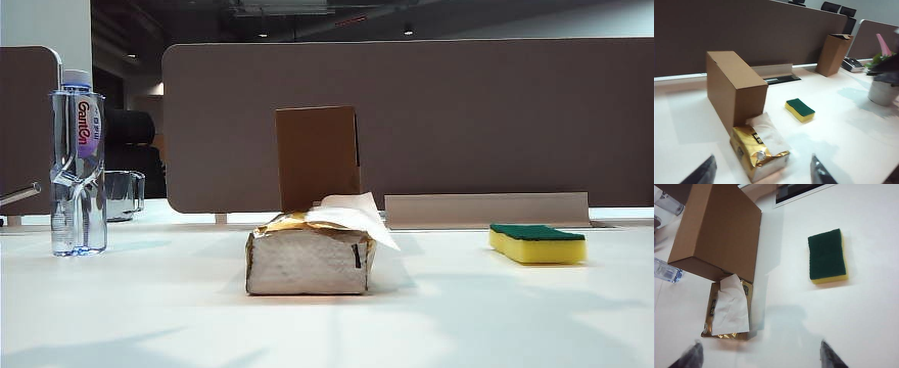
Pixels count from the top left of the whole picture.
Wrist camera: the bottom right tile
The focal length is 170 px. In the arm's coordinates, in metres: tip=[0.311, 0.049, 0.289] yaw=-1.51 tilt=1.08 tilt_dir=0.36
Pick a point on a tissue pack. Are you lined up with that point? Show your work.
Tissue pack: at (729, 310)
Going straight down, the gripper lands at: (848, 356)
Error right in the picture ≈ -0.231 m
Error up in the picture ≈ 0.090 m
Picture right, in the arm's axes = (cos(yaw), sin(yaw)) = (cos(-1.51), sin(-1.51)) = (0.061, -0.998)
Picture up, in the arm's axes = (-sin(yaw), cos(yaw)) = (0.998, 0.061)
Move = error right * picture right + error up * picture up = -0.231 * (0.061, -0.998) + 0.090 * (0.998, 0.061) = (0.076, 0.236) m
Goal = tip + move = (0.311, 0.049) + (0.076, 0.236) = (0.387, 0.285) m
Length of the move = sqrt(0.076^2 + 0.236^2) = 0.248 m
Lined up (within 0.02 m)? 0.248 >= 0.02, so no
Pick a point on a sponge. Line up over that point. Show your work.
Sponge: at (826, 254)
Going straight down, the gripper lands at: (848, 356)
Error right in the picture ≈ -0.009 m
Error up in the picture ≈ 0.186 m
Picture right, in the arm's axes = (cos(yaw), sin(yaw)) = (cos(-1.51), sin(-1.51)) = (0.061, -0.998)
Picture up, in the arm's axes = (-sin(yaw), cos(yaw)) = (0.998, 0.061)
Move = error right * picture right + error up * picture up = -0.009 * (0.061, -0.998) + 0.186 * (0.998, 0.061) = (0.185, 0.020) m
Goal = tip + move = (0.311, 0.049) + (0.185, 0.020) = (0.496, 0.069) m
Length of the move = sqrt(0.185^2 + 0.020^2) = 0.186 m
Lined up to begin with (within 0.02 m)? 0.186 >= 0.02, so no
